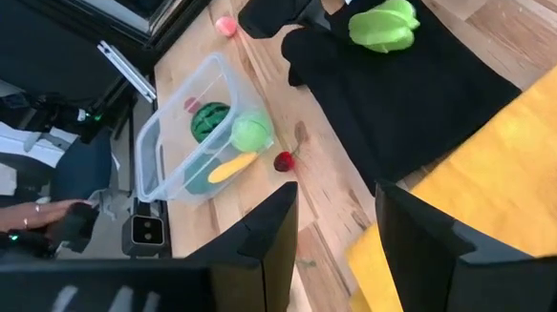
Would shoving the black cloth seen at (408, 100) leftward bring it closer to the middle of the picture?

yes

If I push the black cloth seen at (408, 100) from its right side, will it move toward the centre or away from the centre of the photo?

toward the centre

